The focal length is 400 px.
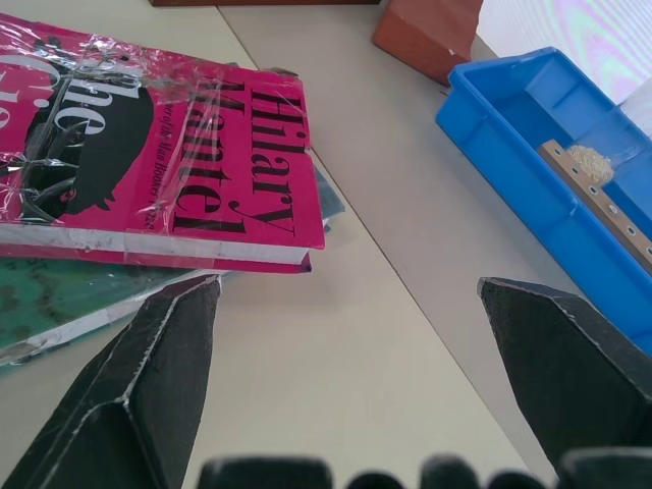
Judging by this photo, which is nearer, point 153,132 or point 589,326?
point 589,326

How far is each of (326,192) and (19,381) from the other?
0.717 feet

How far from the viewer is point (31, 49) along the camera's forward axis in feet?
0.764

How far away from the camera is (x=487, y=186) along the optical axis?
17.13 inches

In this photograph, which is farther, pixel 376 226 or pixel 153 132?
pixel 376 226

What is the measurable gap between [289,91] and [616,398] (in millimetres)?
293

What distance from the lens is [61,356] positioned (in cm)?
21.3

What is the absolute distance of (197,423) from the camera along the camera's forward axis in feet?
0.270

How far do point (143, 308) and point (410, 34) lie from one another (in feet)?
1.581

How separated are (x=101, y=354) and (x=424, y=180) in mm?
371

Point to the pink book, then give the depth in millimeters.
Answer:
(154, 162), 222 millimeters

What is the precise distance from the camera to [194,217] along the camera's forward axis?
0.701 feet

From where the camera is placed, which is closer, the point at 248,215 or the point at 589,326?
the point at 589,326

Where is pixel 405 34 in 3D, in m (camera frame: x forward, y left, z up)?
(0.462, -0.097, 0.242)

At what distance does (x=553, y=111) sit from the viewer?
53.6 centimetres

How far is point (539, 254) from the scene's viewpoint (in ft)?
1.357

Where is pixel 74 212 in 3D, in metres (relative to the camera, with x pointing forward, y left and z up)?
(0.190, 0.117, 0.015)

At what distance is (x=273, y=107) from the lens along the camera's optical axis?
0.290 meters
